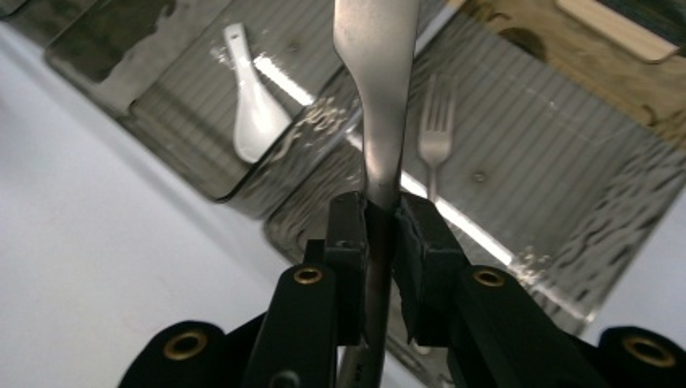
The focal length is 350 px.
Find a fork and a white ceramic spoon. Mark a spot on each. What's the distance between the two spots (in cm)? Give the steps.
Fork: pixel (437, 125), depth ≈ 26.1 cm
White ceramic spoon: pixel (262, 120), depth ≈ 26.2 cm
Gap in the image plane ≈ 13.0 cm
Depth gap = 26.2 - 26.1 = 0.1 cm
Distance = √(gap in the image plane² + depth gap²) = √(13.0² + 0.1²) = 13.0 cm
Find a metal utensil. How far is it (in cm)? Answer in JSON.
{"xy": [374, 25], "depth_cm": 8.7}
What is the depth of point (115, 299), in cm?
25.3
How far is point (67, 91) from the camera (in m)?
0.293
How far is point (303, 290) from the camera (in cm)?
6.5
